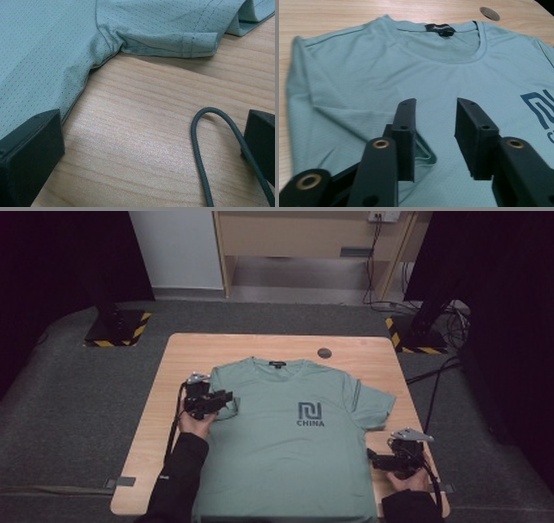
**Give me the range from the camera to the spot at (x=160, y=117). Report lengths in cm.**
10.5 cm

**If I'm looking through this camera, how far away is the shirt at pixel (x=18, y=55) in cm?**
12.3 cm

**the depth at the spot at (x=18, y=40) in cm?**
13.0 cm

